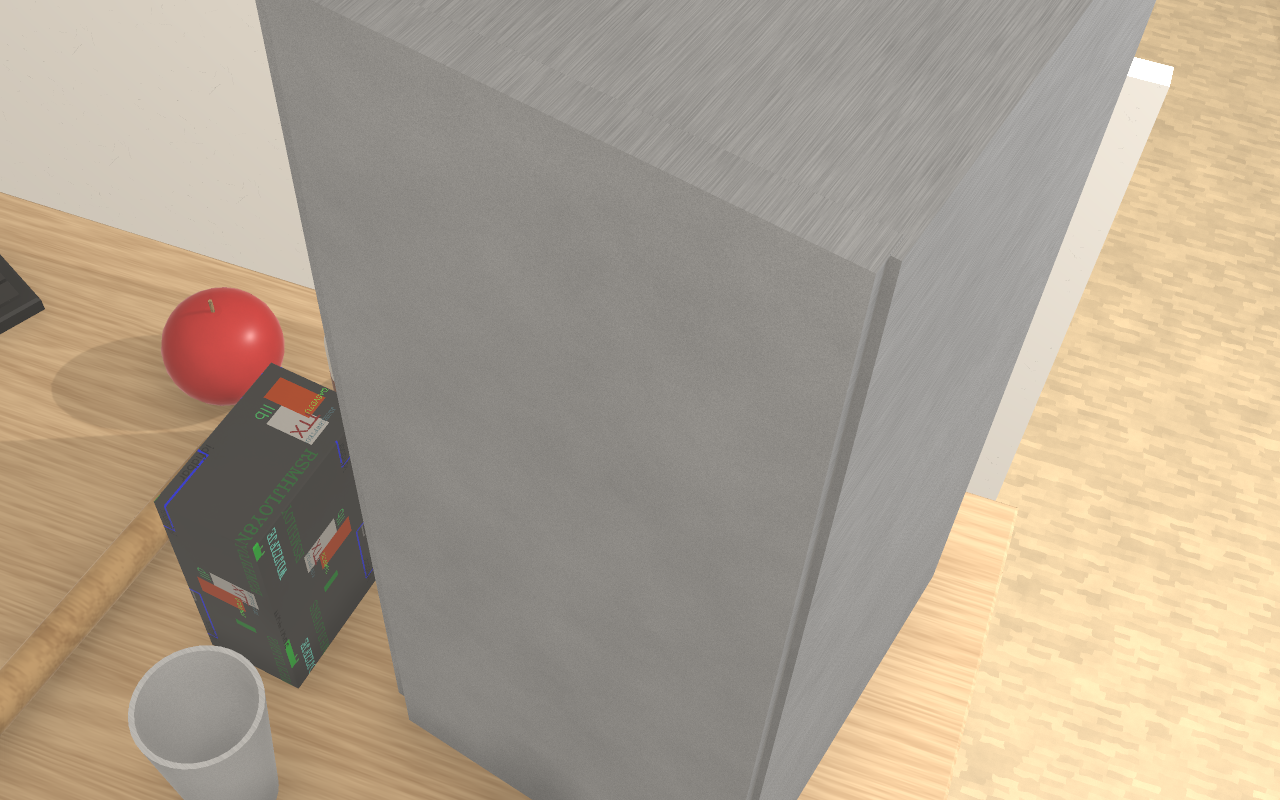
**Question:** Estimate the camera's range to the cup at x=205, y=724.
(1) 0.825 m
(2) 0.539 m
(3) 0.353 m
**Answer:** 1

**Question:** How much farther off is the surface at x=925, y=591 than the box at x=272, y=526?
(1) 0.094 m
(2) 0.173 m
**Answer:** 2

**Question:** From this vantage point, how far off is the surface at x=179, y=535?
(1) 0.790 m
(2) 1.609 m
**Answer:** 1

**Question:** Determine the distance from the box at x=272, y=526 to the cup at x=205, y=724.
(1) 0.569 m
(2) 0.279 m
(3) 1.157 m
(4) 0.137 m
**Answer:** 4

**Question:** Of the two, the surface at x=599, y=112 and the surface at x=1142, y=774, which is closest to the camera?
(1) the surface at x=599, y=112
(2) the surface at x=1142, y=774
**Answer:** 1

